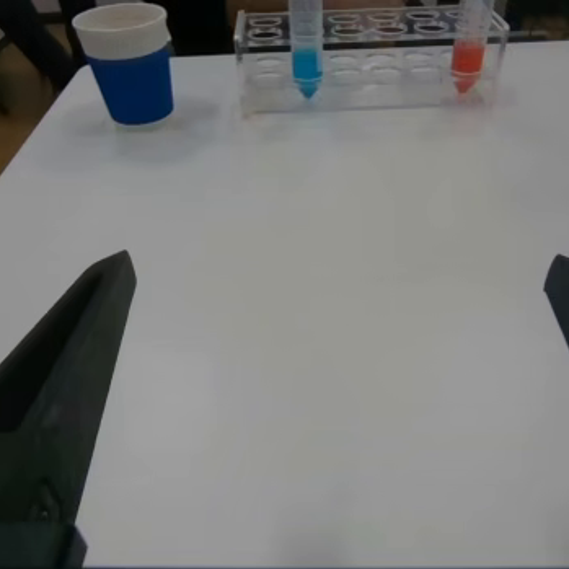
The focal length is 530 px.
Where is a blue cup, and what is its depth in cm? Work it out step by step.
Pixel: (121, 30)
Edge pixels: (92, 70), (169, 58)
Size in the image = √((169 - 92)² + (70 - 58)²) = 78 px
Physical size ≈ 6.5 cm
Depth = focal length × physical size / size in the image = 530 × 6.5 / 78 = 44.2 cm
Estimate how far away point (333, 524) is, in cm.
21.7
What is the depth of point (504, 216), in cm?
36.8
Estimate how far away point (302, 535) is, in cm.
21.4
